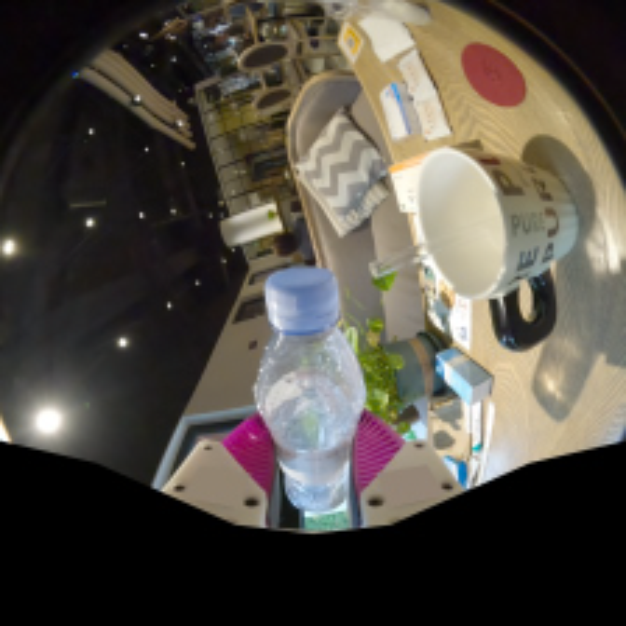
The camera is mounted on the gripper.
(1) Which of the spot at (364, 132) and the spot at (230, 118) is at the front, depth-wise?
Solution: The spot at (364, 132).
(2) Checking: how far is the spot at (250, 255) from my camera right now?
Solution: Approximately 6269 millimeters.
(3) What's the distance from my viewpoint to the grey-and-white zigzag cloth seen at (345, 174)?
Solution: Approximately 935 millimeters.
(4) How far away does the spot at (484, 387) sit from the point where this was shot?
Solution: Approximately 274 millimeters.
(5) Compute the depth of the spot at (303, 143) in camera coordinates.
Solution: Approximately 1063 millimeters.
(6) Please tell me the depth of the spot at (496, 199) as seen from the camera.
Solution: Approximately 78 millimeters.
